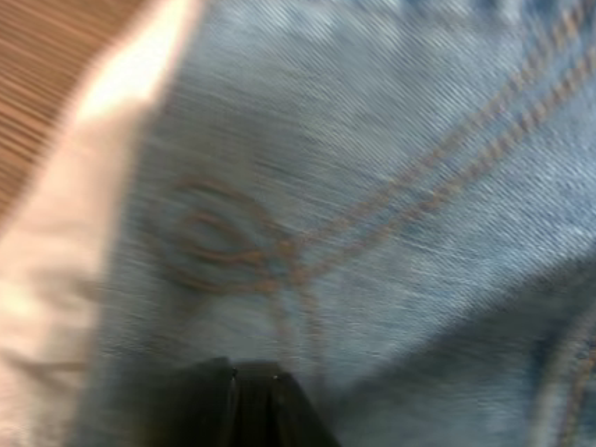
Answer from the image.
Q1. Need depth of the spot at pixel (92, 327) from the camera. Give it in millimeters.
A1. I'd estimate 160 mm.

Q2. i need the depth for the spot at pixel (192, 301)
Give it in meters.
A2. I'd estimate 0.162 m.

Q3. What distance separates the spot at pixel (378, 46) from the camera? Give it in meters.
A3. It's about 0.170 m away.

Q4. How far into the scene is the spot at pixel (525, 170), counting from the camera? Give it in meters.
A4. About 0.162 m.

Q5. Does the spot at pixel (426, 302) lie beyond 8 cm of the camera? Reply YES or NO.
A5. YES

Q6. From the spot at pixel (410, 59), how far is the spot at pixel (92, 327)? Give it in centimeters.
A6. 15.3 cm

